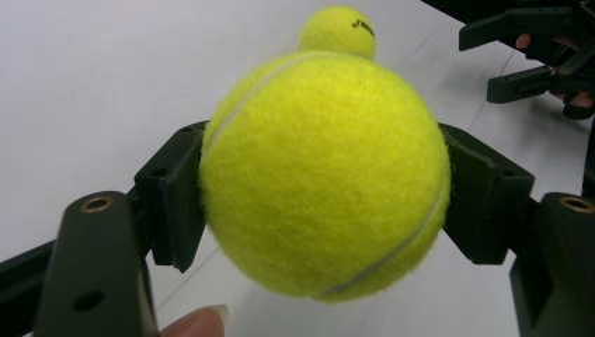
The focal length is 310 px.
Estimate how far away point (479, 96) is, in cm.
32.8
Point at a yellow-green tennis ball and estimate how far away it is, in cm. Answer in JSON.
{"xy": [324, 172], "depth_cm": 7.1}
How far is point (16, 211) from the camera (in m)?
0.170
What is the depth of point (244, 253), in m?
0.083
